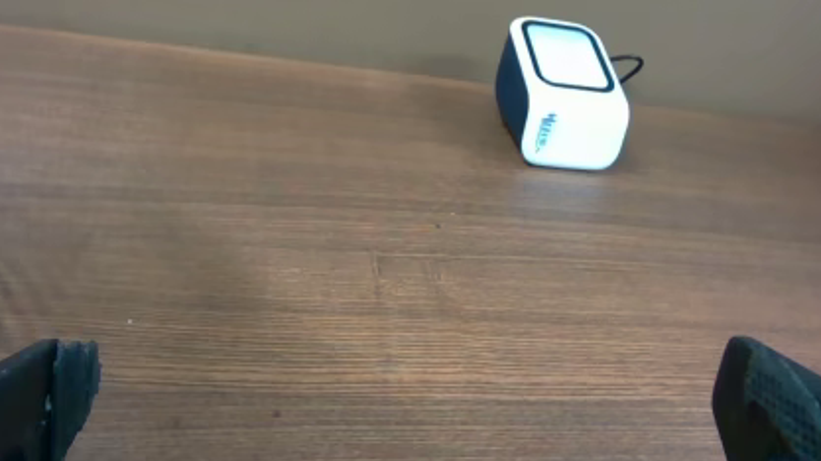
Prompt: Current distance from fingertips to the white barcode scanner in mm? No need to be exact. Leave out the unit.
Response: 443

